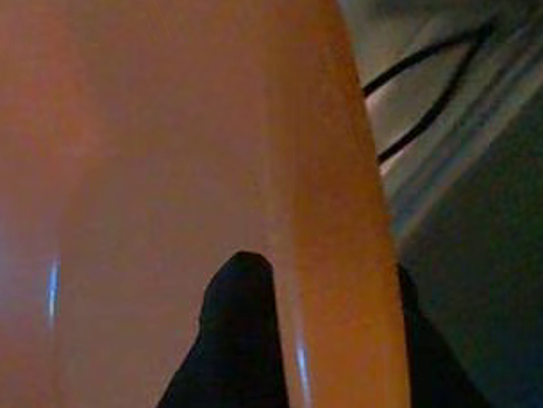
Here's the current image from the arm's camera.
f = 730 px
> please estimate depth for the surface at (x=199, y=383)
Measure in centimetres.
6.6
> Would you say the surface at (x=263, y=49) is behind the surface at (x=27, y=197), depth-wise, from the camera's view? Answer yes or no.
no
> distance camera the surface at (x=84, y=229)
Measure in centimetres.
17.5
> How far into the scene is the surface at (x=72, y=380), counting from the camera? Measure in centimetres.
17.6
